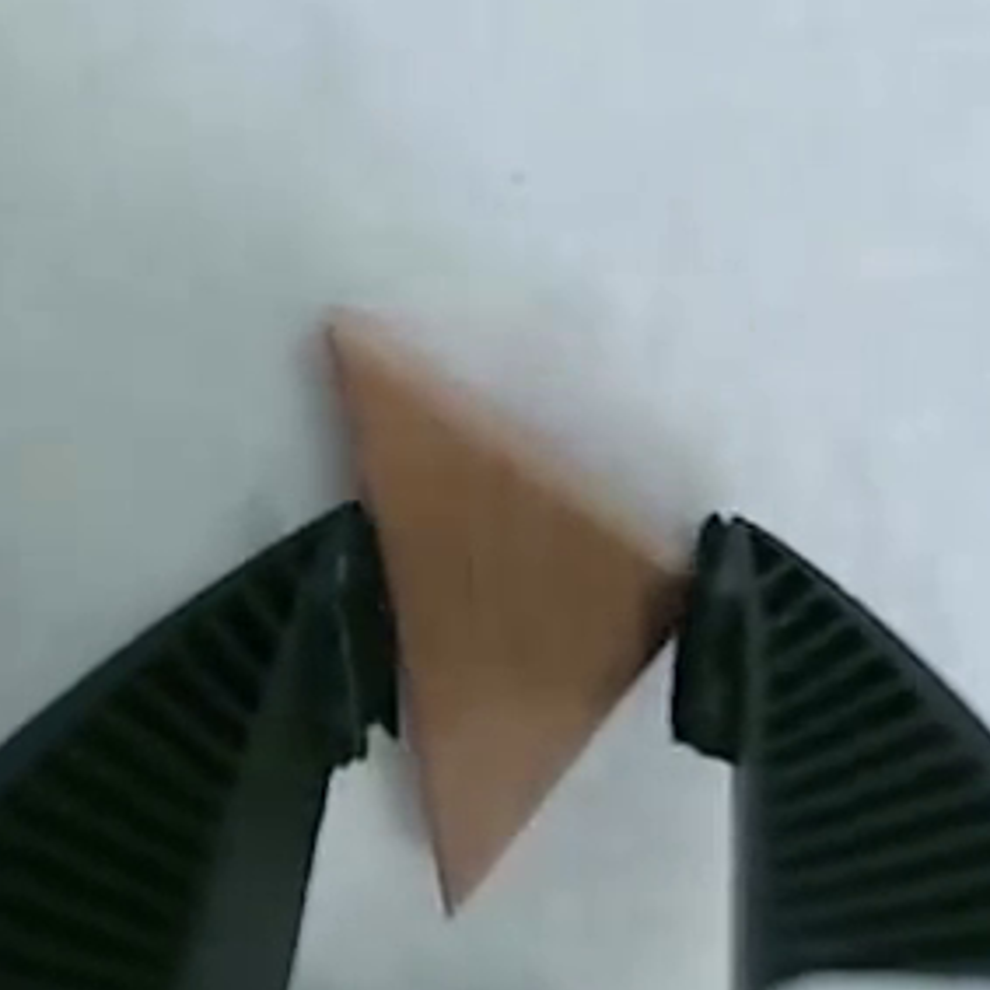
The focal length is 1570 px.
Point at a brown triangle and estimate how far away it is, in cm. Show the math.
Location: (533, 603)
Endpoints: (396, 612), (663, 557)
Size in the image = √((663 − 396)² + (612 − 557)²) = 273 px
Actual size ≈ 2.1 cm
Depth = focal length × actual size ÷ size in the image = 1570 × 2.1 ÷ 273 = 12.1 cm
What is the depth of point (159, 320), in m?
0.12
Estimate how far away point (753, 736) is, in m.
0.10
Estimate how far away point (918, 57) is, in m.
0.12
